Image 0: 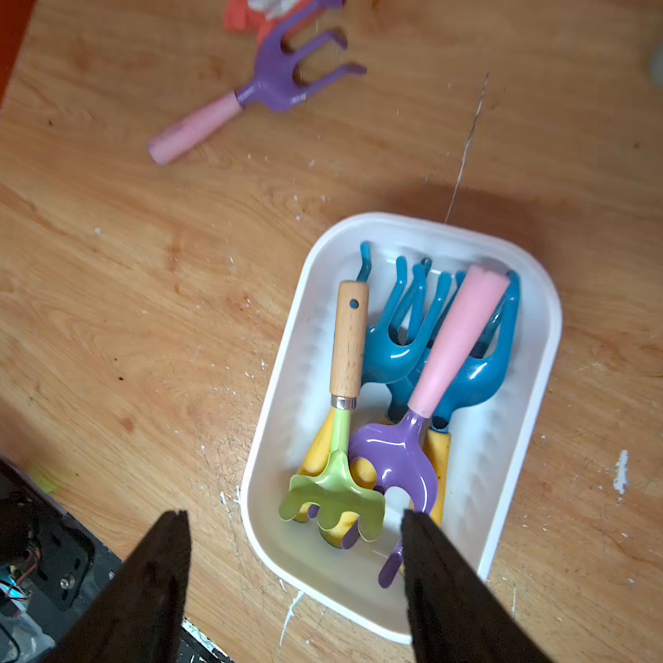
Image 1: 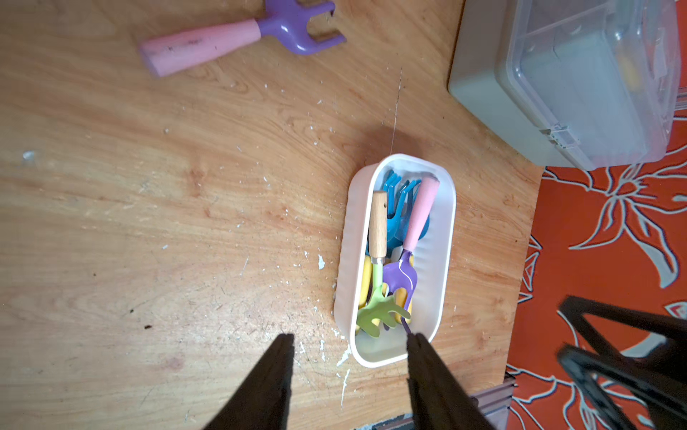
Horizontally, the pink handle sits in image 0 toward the left.
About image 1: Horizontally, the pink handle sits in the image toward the left.
